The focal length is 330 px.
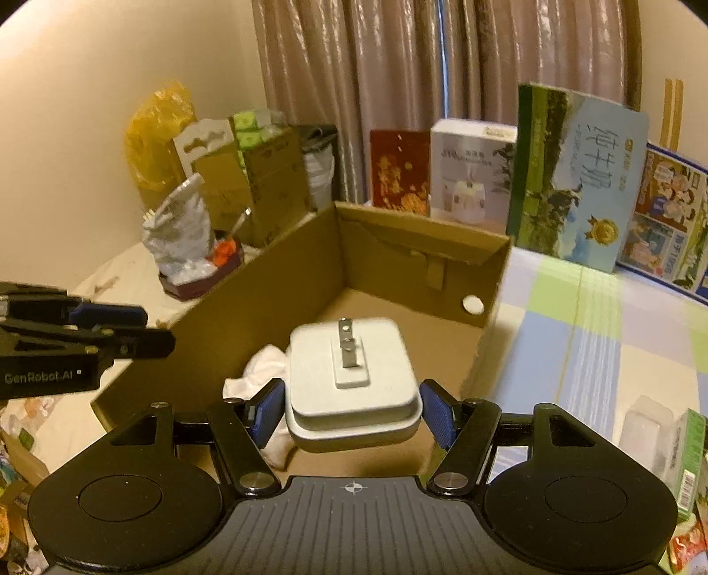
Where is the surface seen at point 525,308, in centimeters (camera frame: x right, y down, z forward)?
(22.9, 0.2, 39.8)

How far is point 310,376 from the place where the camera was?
5.05 inches

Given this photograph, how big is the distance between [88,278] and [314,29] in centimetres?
162.2

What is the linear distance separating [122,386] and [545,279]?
532mm

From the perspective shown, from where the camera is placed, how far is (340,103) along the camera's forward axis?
1.36m

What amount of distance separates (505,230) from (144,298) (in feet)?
3.62

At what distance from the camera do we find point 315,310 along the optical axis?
1.352ft

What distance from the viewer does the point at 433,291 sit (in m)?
0.38

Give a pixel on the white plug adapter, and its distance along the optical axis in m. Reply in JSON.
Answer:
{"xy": [352, 385], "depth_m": 0.124}

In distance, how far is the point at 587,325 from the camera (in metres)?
0.36

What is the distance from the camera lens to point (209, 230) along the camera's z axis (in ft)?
3.45

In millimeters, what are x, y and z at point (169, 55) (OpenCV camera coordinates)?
(-880, -1215, 1065)

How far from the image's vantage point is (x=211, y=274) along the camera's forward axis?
94.6 cm

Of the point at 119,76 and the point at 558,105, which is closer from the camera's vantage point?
the point at 558,105

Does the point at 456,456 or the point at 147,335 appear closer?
the point at 456,456

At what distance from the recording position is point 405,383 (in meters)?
0.12

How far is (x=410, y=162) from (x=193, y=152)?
1.08 m

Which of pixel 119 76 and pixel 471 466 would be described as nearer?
pixel 471 466
